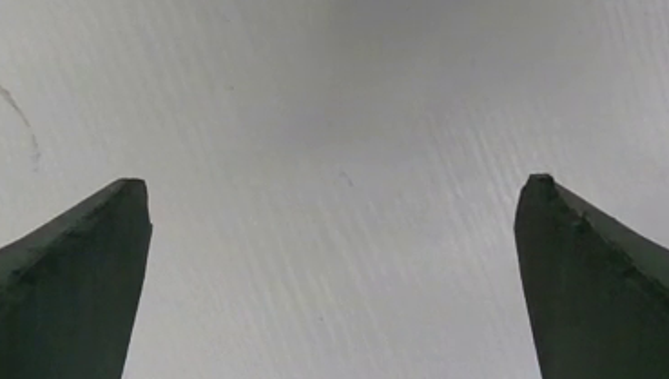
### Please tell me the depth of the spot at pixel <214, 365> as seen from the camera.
Approx. 12.5 inches

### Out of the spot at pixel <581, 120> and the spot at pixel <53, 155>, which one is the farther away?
The spot at pixel <53, 155>

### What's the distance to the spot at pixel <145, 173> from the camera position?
Approx. 11.4 inches

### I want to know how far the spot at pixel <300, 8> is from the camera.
Approx. 10.1 inches

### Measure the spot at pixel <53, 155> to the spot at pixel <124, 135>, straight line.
Approx. 1.2 inches

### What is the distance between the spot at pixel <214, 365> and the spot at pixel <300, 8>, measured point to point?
Approx. 5.8 inches

